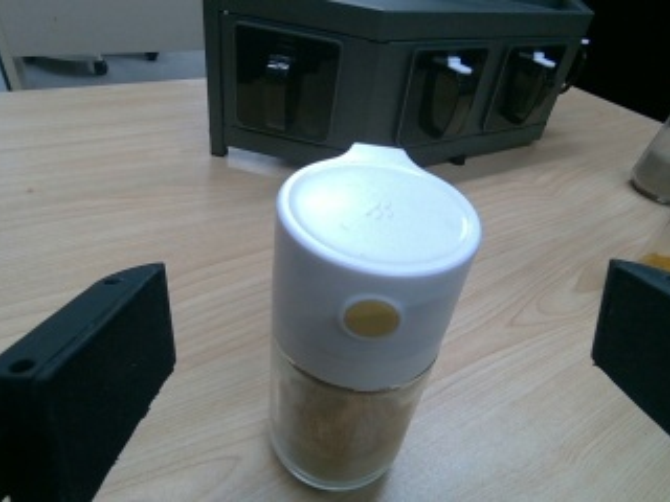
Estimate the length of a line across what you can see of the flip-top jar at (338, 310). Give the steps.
True size ≈ 7.0 cm
Edge pixels: (273, 286), (438, 348)
Apparent size = sqrt((438 - 273)^2 + (348 - 286)^2) = 176 px
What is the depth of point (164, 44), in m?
1.65
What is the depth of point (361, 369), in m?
0.17
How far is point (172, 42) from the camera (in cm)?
165.7
